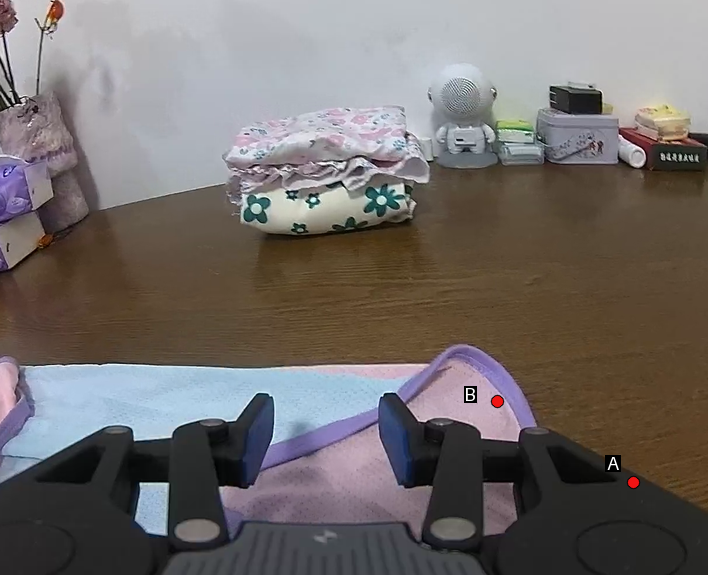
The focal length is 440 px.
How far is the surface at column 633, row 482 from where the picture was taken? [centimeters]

Estimated at 6.4 centimetres.

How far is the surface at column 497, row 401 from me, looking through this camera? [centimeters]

It's 18.6 centimetres away.

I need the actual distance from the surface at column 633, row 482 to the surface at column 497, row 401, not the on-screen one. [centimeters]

Looks like 12.3 centimetres.

